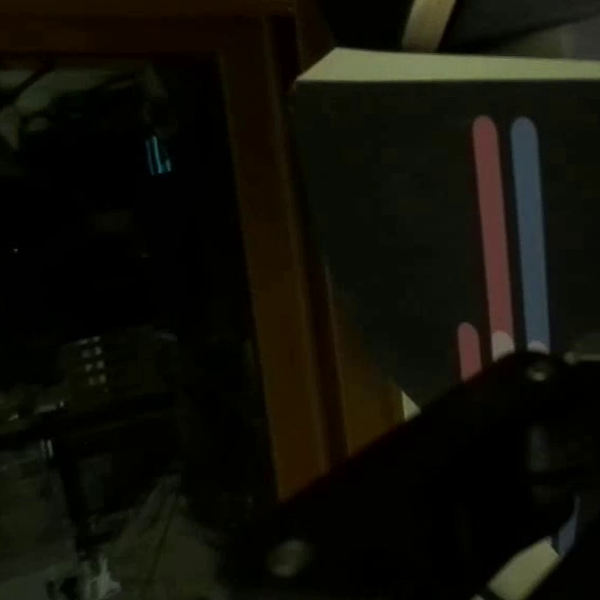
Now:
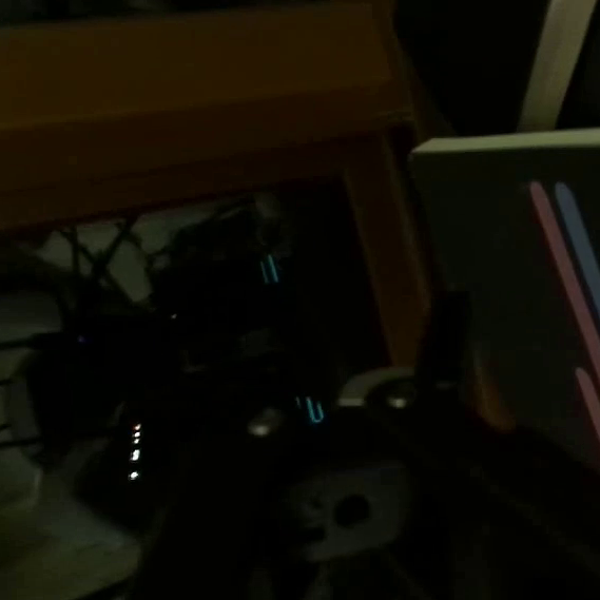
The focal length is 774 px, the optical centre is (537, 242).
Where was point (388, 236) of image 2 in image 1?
[261, 127]
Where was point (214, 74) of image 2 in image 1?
out of view
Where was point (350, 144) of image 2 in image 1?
[232, 27]
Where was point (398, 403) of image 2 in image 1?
on the gripper
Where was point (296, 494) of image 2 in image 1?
on the gripper
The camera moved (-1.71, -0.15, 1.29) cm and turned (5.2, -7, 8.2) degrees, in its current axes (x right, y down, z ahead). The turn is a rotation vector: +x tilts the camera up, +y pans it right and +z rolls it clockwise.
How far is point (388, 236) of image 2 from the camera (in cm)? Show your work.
In image 1: (261, 127)
Lens distortion: small
Without the rotation = (261, 127) rotated by (-5.2, 7, -8.2) degrees = (357, 233)
Shift in x = 357 - 388 = -31 px
Pixels from centre = 357 - 537 = -180 px
Depth = (focal length · move right - pixels from centre · move ahead) / shift = (774 · (-1.71) - (-180) · 1.29) / (-31) = (-1323.54 - (-232.2)) / (-31) = -1091.34 / (-31) = 35.2 cm
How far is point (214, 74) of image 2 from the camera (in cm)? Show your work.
In image 1: out of view, so can't triangulate
Depth ≈ 24.5 cm
